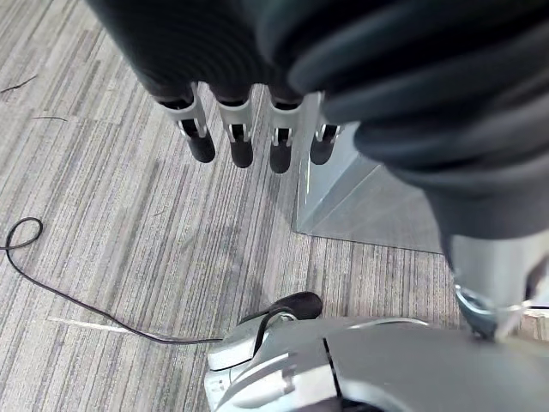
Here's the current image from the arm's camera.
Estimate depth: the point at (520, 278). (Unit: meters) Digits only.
0.119
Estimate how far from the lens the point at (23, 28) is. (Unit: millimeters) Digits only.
753
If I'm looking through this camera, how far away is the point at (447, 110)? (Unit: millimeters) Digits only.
79
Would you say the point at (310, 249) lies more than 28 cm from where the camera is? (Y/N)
Y.
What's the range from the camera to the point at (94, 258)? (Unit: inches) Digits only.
22.8
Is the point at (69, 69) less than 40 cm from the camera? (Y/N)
N.
